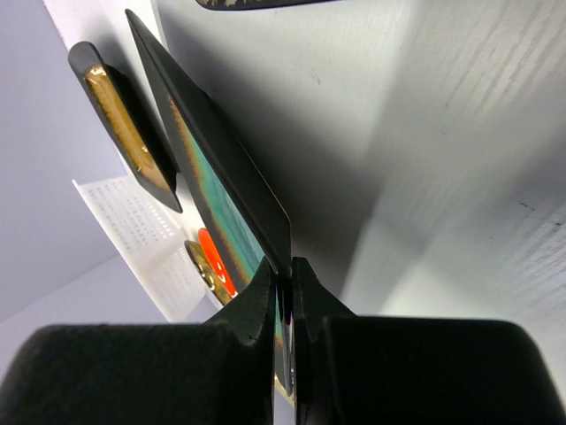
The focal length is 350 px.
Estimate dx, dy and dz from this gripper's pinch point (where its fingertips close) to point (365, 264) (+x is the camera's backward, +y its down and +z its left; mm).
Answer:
(-33, 3, -43)

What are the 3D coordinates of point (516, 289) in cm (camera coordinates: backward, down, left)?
(-11.6, 2.5, -7.7)

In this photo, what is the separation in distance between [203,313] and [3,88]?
2.003 feet

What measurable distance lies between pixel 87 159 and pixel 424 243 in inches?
29.35

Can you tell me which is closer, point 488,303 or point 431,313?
point 488,303

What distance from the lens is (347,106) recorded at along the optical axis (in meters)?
0.132

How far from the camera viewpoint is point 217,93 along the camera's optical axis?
21.1cm

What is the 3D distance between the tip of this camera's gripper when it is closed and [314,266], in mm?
88

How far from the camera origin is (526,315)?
0.118 meters

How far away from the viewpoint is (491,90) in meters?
0.089

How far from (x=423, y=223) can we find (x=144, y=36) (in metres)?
0.164

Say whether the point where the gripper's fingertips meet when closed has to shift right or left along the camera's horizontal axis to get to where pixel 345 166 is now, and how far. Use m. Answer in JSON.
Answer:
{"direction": "right", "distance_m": 0.027}

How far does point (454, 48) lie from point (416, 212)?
0.061m

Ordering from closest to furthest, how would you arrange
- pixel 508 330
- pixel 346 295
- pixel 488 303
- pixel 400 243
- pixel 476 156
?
pixel 508 330
pixel 476 156
pixel 488 303
pixel 400 243
pixel 346 295

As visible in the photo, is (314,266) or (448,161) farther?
(314,266)

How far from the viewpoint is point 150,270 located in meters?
0.607

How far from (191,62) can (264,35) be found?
8.9cm

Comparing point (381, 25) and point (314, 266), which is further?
point (314, 266)

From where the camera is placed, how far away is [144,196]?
1.989 ft

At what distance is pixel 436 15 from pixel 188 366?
3.92 inches

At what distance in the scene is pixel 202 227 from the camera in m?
0.434

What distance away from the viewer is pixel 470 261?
0.125 meters

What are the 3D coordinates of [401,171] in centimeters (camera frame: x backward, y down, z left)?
(-12.8, -1.6, -4.2)

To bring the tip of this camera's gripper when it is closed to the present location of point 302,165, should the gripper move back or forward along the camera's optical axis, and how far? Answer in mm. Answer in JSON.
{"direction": "forward", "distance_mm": 30}

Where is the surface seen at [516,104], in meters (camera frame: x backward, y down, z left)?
(-0.086, -0.028, -0.057)

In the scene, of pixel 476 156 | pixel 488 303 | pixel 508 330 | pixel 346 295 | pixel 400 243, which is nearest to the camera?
pixel 508 330

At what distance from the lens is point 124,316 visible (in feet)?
2.899
